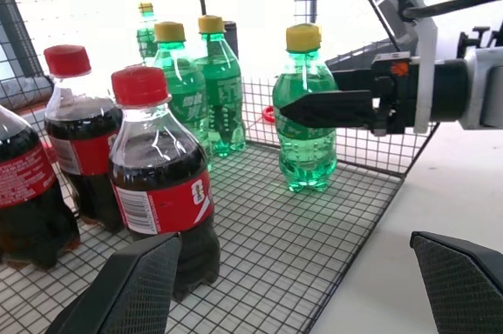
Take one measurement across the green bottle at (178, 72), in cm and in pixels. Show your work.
Physical size ≈ 15.0 cm
Opposite edges: (159, 22), (211, 156)
Apparent size = sqrt((211 - 159)^2 + (156 - 22)^2) = 144 px
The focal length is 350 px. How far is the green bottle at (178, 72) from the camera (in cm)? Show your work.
Distance = focal length * physical size / apparent size = 350 * 15.0 / 144 = 36.5 cm
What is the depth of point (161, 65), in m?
0.333
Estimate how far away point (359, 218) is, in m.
0.331
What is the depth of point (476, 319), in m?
0.072
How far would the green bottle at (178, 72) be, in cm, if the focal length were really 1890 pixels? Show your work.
Distance = focal length * physical size / apparent size = 1890 * 15.0 / 144 = 196.9 cm
